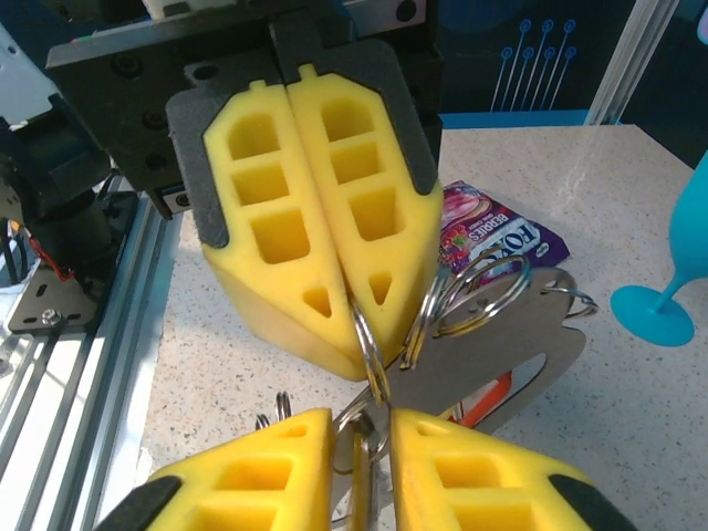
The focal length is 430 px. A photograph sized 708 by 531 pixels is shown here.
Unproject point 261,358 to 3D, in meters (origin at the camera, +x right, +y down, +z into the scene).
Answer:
(-0.078, 0.074, 0.361)

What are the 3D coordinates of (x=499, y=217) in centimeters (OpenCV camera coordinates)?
(15.2, -5.6, 45.7)

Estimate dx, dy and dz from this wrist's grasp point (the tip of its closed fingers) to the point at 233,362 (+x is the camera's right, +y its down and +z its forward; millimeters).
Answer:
(-102, 42, 264)

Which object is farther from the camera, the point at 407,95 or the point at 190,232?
the point at 190,232

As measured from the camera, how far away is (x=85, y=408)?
1.065 feet

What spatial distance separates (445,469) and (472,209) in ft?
1.397

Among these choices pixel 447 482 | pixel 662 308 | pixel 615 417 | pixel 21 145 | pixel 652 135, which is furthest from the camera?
pixel 652 135

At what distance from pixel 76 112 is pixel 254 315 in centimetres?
7.0

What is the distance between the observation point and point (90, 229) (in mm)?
390

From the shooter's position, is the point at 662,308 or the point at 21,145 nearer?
the point at 21,145

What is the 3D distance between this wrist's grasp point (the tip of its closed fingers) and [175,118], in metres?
0.079

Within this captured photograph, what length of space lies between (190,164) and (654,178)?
0.687 metres

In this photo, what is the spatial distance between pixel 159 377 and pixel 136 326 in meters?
0.069

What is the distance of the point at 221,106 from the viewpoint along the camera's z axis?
0.311ft

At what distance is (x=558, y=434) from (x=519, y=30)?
23.67 inches

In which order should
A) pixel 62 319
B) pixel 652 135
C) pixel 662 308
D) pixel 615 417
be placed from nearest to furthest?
pixel 615 417 < pixel 62 319 < pixel 662 308 < pixel 652 135

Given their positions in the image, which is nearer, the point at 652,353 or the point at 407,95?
the point at 407,95

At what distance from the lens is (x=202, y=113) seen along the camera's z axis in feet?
0.310

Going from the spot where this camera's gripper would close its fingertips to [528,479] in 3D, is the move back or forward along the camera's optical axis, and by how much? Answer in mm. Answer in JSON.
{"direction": "back", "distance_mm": 31}

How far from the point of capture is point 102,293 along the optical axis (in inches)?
15.44

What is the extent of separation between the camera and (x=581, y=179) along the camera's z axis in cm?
58.7

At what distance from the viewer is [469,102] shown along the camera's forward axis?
0.730 meters

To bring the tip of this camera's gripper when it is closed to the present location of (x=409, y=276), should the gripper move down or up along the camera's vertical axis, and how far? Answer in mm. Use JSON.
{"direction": "up", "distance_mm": 33}

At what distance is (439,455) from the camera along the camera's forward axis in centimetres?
7.0

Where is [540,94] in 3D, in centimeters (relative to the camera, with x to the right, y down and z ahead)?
(31.8, -30.2, 74.1)

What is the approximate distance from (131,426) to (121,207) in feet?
0.851

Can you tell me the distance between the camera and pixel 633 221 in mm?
523
